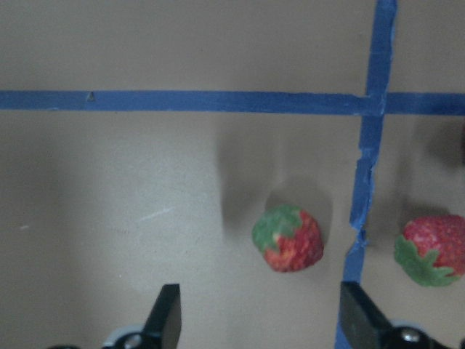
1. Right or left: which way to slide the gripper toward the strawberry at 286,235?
Should be right.
